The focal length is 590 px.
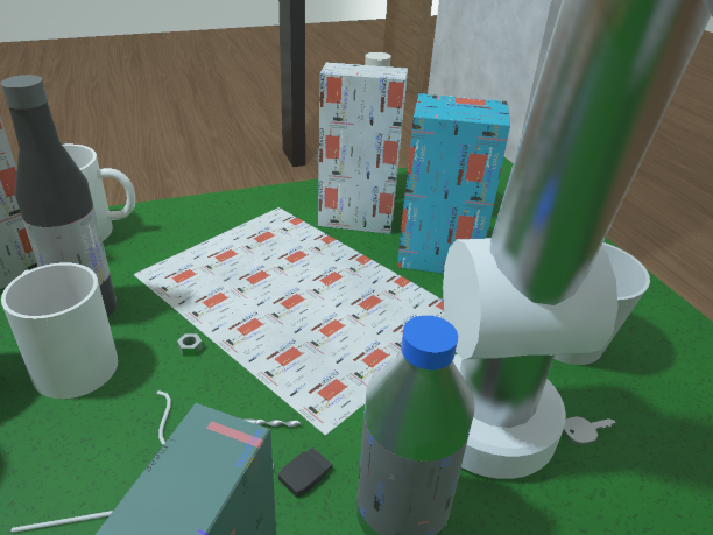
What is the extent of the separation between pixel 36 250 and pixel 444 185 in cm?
38.8

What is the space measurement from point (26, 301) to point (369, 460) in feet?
1.067

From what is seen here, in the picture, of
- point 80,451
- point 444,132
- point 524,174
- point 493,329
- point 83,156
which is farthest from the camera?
point 83,156

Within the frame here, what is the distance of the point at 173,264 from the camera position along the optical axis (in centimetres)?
65.3

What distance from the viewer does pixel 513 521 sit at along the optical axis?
427 millimetres

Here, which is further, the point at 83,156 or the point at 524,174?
the point at 83,156

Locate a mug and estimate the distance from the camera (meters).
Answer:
[65, 338], 0.458 meters

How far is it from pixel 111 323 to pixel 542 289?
409 millimetres

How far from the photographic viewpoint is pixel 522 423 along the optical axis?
0.454 m

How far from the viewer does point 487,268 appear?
1.240ft

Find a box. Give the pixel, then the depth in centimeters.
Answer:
(451, 176), 59.5 centimeters

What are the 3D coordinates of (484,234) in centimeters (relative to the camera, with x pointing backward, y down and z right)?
(-62.7, -3.4, 13.3)

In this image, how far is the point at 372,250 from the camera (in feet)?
2.280

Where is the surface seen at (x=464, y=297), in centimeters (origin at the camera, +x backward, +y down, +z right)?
(-40.2, 2.0, 7.2)

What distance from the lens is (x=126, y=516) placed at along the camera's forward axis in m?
0.235

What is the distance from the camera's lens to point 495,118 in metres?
0.568

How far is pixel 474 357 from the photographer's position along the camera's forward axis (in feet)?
1.304

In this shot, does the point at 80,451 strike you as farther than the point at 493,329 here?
Yes

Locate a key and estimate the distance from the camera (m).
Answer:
[584,429], 0.494 m

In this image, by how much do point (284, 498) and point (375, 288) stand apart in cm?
26.2
